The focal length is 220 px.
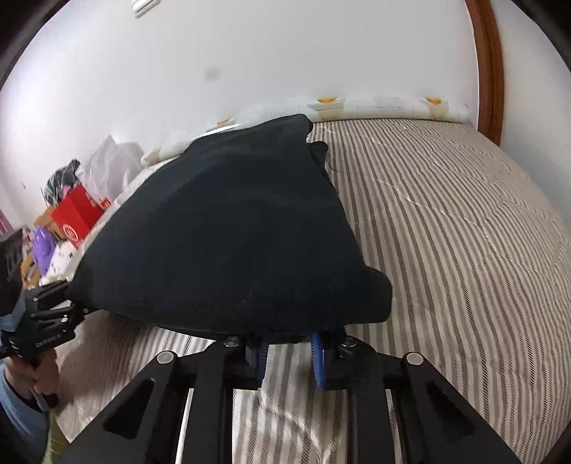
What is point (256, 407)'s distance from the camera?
0.104 metres

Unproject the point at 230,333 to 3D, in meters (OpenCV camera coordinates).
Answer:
(-0.027, 0.042, 0.093)

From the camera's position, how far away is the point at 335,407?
96 mm

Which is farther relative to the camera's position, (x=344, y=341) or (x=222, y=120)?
(x=222, y=120)

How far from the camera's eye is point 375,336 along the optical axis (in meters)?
0.123

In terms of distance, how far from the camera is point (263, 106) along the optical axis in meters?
0.458

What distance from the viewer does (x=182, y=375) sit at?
63mm

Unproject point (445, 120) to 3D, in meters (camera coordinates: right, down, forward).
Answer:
(0.368, -0.291, 0.362)

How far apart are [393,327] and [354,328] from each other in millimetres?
27

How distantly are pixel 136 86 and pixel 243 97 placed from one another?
1.131ft

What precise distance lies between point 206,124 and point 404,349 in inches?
24.30

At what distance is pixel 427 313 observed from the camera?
12.3cm

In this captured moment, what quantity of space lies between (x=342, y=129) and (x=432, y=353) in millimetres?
400

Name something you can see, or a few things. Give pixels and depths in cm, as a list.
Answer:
- striped quilt [464, 250]: 14.6 cm

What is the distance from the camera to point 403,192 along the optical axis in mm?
213

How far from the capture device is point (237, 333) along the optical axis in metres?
0.092

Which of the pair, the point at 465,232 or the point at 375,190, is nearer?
the point at 465,232

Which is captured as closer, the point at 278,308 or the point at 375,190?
the point at 278,308
